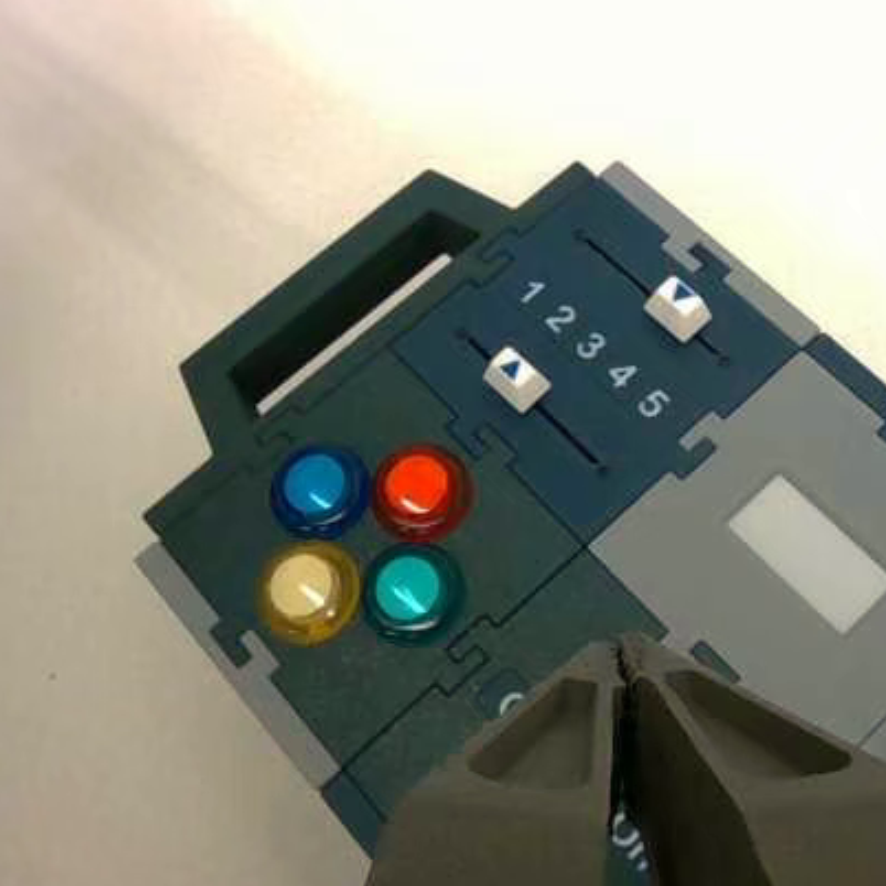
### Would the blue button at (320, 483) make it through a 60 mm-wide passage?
Yes

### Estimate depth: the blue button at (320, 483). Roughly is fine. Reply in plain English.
The blue button at (320, 483) appears at a camera distance of 30 cm.

